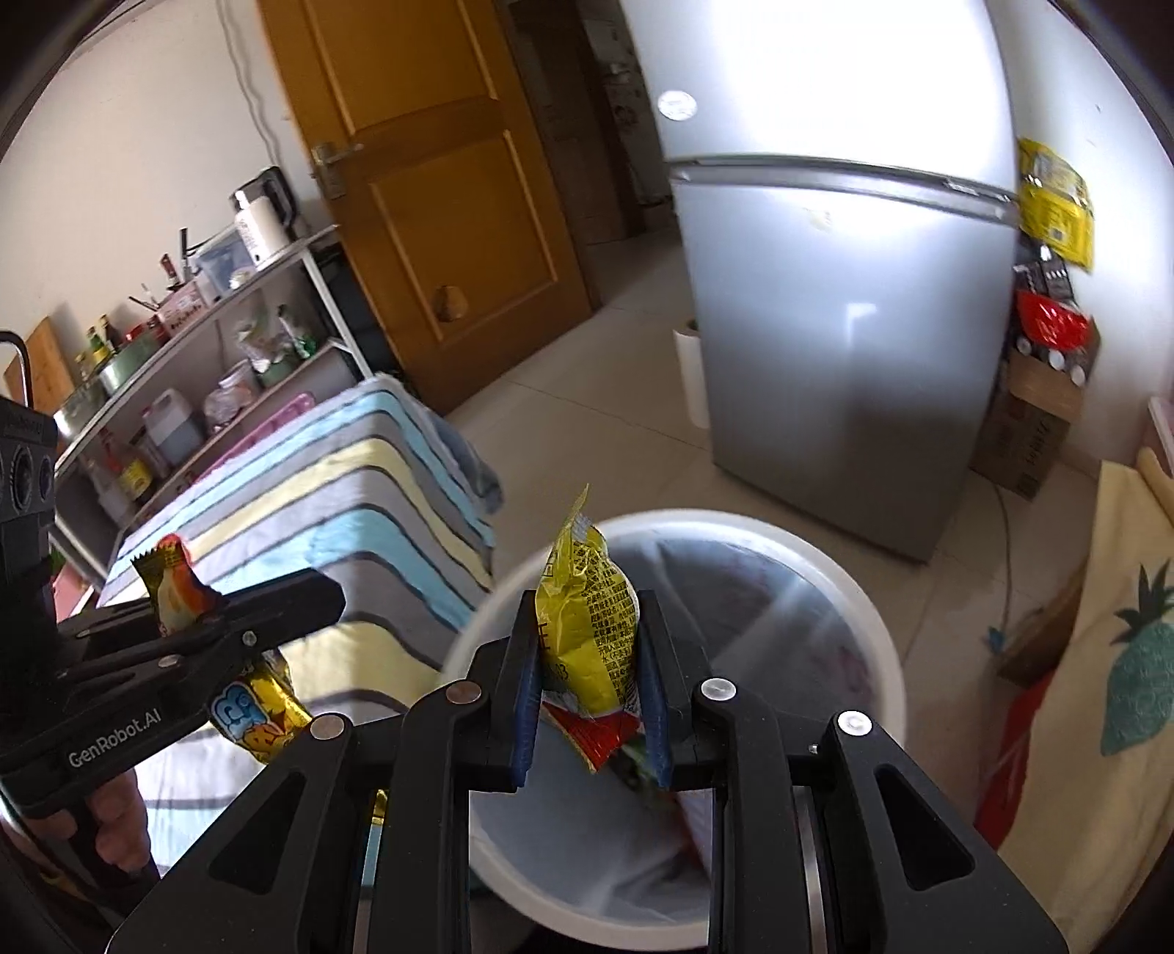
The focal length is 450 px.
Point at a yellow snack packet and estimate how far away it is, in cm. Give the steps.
Pixel: (585, 601)
Edges: (539, 633), (636, 625)
Apparent size = √((636 − 539)² + (633 − 625)²) = 97 px
Physical size ≈ 2.2 cm
Distance = focal length × physical size ÷ apparent size = 450 × 2.2 ÷ 97 = 10.2 cm
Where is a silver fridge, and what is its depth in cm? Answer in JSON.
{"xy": [837, 144], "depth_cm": 32.3}
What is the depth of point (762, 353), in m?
0.618
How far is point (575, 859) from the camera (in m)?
0.183
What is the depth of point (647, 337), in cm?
145.6
